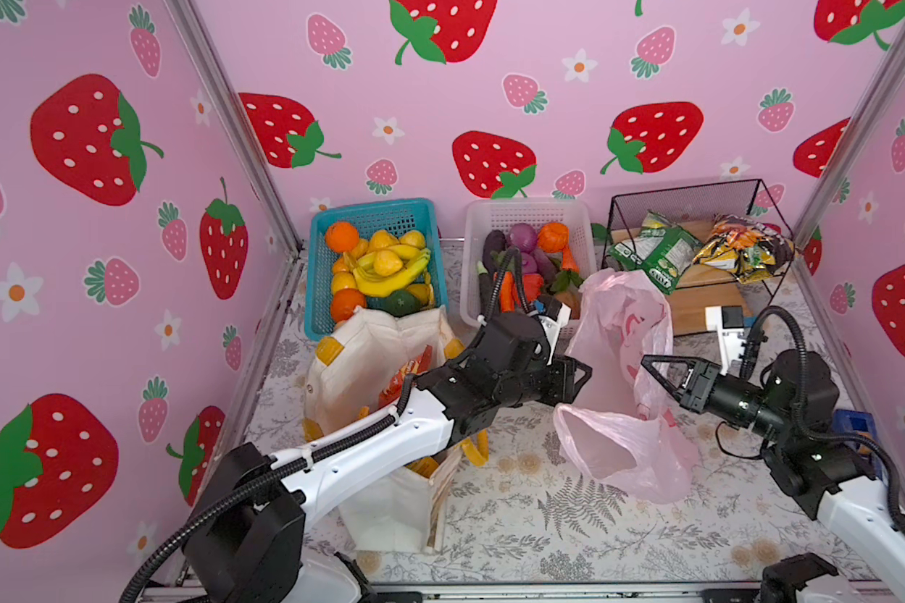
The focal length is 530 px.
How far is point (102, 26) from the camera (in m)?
0.766
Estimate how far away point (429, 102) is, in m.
1.014
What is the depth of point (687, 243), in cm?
96.3
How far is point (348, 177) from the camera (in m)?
1.144
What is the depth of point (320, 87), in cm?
96.5
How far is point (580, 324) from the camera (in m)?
0.765
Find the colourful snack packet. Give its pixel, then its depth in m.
(751, 250), 0.923 m
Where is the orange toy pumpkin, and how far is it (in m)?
(553, 237), 1.167 m
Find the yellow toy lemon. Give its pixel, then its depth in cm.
(387, 263), 108.5 cm
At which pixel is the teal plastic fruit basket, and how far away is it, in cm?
(401, 216), 120.7 cm
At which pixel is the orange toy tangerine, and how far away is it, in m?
(343, 237), 1.148 m
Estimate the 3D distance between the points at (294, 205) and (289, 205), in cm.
1.2
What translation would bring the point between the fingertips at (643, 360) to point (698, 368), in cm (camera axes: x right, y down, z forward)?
5.8, 0.4, -5.3
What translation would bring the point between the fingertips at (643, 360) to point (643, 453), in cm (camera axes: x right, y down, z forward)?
-2.5, 9.9, -10.2
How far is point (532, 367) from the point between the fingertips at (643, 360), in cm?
16.1
